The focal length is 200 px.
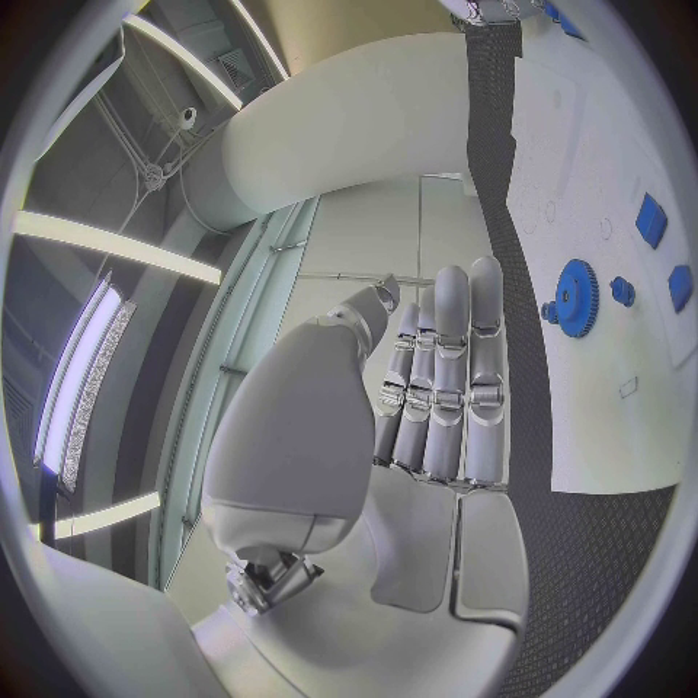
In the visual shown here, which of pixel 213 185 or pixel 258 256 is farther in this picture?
pixel 258 256

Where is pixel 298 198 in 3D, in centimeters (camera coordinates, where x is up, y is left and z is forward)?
(98.0, 43.3, 138.2)

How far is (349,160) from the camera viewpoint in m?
1.063

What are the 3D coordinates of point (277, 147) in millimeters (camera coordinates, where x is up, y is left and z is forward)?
(1139, 530, 1052)

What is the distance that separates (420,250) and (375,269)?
316 mm

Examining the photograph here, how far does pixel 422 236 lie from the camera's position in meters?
1.213

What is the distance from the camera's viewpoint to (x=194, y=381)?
51.08 inches

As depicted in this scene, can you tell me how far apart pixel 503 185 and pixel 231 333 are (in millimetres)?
1974

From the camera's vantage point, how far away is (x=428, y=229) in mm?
1215

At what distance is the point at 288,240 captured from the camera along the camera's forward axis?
192.1 cm

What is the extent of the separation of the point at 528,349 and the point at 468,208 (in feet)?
4.473

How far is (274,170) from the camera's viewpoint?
1.204 metres

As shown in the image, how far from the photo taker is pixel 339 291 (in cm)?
130.5

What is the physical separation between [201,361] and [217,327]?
0.881ft

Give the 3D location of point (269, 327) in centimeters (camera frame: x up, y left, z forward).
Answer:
(15.6, 69.6, 157.5)

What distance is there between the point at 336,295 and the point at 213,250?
58.28 inches

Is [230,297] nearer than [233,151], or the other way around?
[233,151]

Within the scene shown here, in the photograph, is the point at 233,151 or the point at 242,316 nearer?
the point at 233,151

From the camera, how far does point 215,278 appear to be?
128.4 cm

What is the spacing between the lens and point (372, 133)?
2.916 ft

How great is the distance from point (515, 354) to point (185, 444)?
6.479ft
